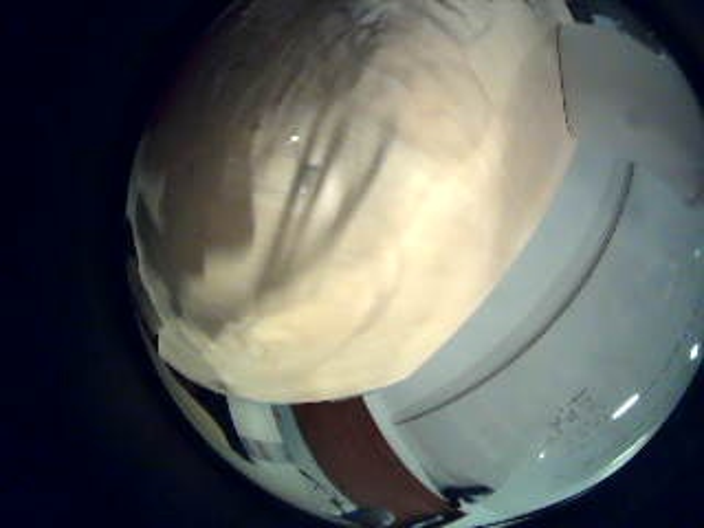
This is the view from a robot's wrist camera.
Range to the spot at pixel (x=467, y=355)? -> 651 millimetres
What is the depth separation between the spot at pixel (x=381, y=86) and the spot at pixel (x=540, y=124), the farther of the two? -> 57 millimetres
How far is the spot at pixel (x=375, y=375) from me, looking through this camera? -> 190 millimetres
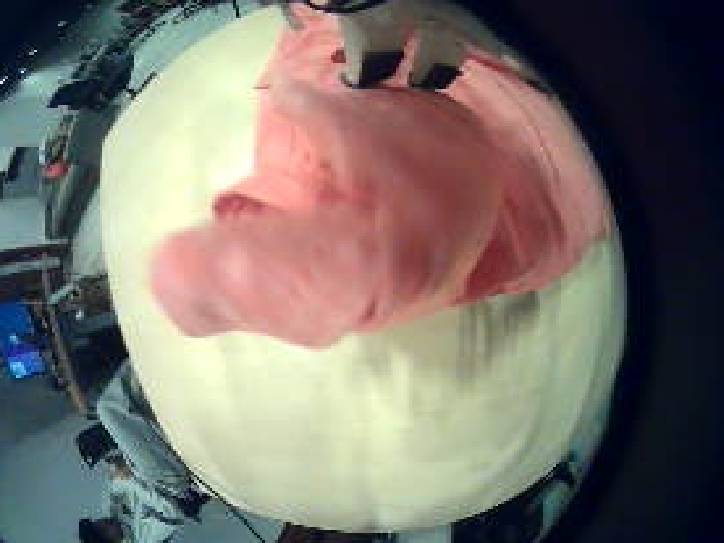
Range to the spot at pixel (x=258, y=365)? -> 127 millimetres
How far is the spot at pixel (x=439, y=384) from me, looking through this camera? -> 128 millimetres
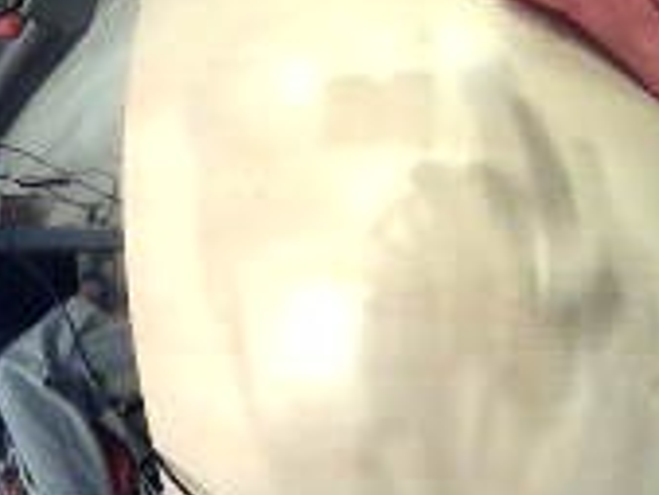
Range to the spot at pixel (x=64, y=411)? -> 469 millimetres
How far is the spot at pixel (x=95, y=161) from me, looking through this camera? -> 1336 millimetres
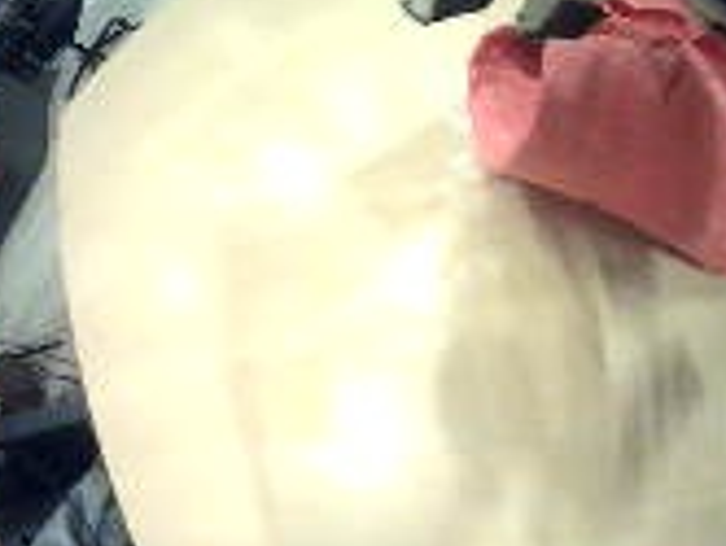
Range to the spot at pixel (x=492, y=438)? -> 135 millimetres
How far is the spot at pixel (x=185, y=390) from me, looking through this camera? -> 188 millimetres
